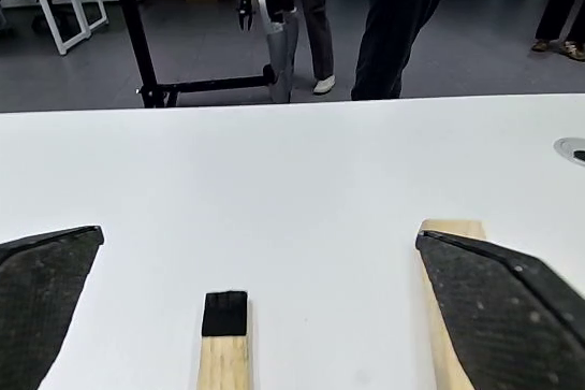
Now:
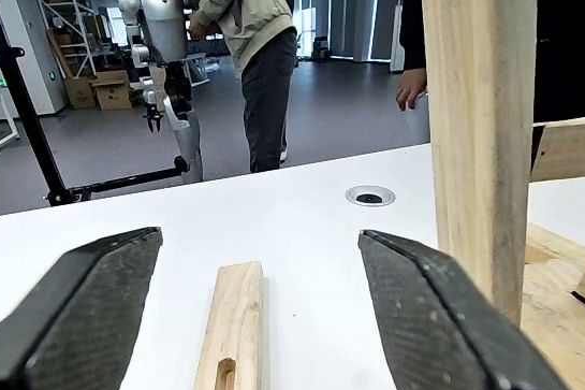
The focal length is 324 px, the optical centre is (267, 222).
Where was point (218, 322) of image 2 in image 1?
hidden
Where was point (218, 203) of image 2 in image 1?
[381, 132]
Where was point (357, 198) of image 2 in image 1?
[575, 154]
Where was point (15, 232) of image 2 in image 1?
[161, 132]
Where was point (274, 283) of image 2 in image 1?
hidden
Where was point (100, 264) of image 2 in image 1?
on the gripper
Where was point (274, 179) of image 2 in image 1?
[447, 111]
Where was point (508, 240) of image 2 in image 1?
out of view
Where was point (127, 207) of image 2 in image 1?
[273, 122]
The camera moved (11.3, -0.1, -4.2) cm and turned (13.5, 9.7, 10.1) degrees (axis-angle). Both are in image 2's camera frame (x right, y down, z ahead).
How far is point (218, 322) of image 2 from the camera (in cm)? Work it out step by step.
Same point in image 1: hidden, so can't triangulate
Estimated depth ≈ 21.7 cm
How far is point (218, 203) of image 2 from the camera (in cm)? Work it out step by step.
Same point in image 1: (381, 132)
Lens distortion: small
Without the rotation = (381, 132) rotated by (-13.5, -9.7, -10.1) degrees = (310, 200)
Shift in x = 310 − 218 = 92 px
Pixels from centre = 310 − 267 = 43 px
Depth = (focal length × move right − pixels from centre × move ahead) ÷ shift = (324 × 11.3 − 43 × (-4.2)) ÷ 92 = (3661.2 − (-180.6)) ÷ 92 = 3841.8 ÷ 92 = 41.8 cm
